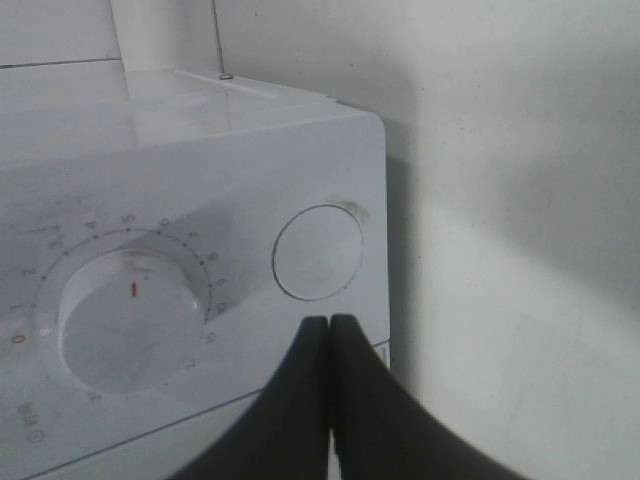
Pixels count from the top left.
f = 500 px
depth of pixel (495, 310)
The depth of pixel (495, 310) is 16.6 cm.
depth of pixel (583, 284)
The depth of pixel (583, 284) is 13.3 cm.
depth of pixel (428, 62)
The depth of pixel (428, 62) is 17.2 cm.
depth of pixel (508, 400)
The depth of pixel (508, 400) is 16.6 cm.
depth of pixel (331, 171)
The depth of pixel (331, 171) is 16.7 cm.
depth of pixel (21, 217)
The depth of pixel (21, 217) is 12.8 cm.
